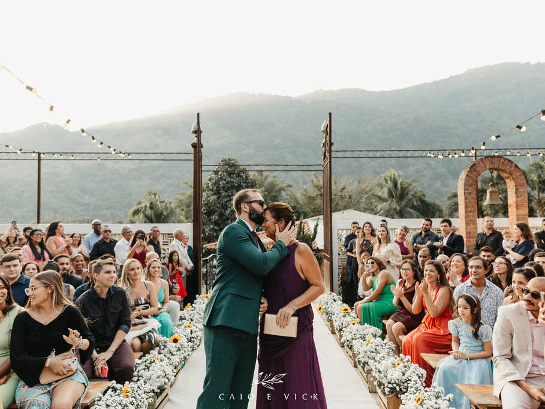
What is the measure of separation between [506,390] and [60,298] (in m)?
3.19

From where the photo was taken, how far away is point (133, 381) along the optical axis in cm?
401

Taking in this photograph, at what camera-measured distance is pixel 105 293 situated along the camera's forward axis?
425 centimetres

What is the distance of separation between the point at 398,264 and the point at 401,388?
132 inches

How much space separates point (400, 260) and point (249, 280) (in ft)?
14.7

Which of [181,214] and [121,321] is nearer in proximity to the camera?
[121,321]

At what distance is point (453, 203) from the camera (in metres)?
44.5

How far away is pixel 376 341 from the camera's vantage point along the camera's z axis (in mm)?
4830

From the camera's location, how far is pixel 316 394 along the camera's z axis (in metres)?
3.09

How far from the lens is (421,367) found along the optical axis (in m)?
4.44

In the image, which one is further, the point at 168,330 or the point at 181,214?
the point at 181,214

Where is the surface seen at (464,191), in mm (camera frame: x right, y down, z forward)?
(4163, -278, 9981)

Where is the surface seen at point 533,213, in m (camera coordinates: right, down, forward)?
(20.18, 0.72, 35.67)

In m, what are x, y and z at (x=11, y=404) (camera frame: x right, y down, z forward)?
(-1.88, 1.44, 3.29)

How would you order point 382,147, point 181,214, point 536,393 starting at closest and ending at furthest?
point 536,393 < point 181,214 < point 382,147

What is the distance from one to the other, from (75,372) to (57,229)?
517 centimetres

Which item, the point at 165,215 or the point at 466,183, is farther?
the point at 165,215

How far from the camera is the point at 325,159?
9533 millimetres

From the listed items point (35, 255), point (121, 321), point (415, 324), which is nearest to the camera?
point (121, 321)

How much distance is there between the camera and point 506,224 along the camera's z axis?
15.2 meters

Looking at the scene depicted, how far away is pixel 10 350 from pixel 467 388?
10.8 feet

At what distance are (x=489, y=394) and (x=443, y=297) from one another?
148cm

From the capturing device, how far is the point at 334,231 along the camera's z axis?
11170 mm
